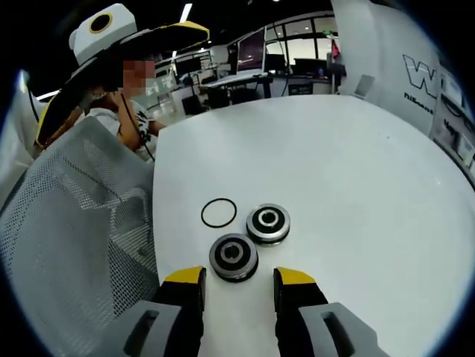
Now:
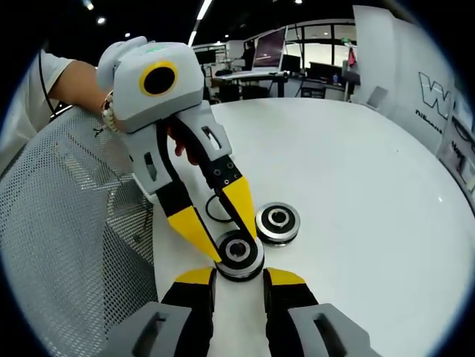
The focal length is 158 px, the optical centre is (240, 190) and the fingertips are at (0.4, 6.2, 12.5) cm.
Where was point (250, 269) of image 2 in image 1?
[245, 269]
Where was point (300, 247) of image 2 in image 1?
[293, 244]
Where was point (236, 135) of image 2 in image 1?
[226, 142]
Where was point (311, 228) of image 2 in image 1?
[303, 224]
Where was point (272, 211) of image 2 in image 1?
[262, 212]
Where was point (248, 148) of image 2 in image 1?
[237, 153]
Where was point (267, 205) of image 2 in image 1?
[256, 207]
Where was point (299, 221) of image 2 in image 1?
[288, 220]
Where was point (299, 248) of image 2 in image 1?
[293, 246]
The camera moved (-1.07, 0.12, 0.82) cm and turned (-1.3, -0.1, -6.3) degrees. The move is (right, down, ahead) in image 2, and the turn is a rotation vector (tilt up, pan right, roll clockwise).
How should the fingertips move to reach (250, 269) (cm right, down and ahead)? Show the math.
Same point in image 1: (245, 269)
Lens distortion: too large to triangulate
Depth ~ 10.9 cm
Right of the camera ~ 0.8 cm
Down from the camera ~ 6.0 cm
From the fingertips = (right, down, depth) - fingertips = (0.8, 6.0, 10.9) - (0.4, 6.2, 12.5) = (0.4, -0.2, -1.6) cm
Between the fingers? yes
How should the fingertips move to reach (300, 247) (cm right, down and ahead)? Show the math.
Same point in image 1: (293, 244)
Lens distortion: too large to triangulate
Depth ~ 13.5 cm
Right of the camera ~ 5.7 cm
Down from the camera ~ 5.4 cm
From the fingertips = (right, down, depth) - fingertips = (5.7, 5.4, 13.5) - (0.4, 6.2, 12.5) = (5.3, -0.8, 1.0) cm
Between the fingers? no
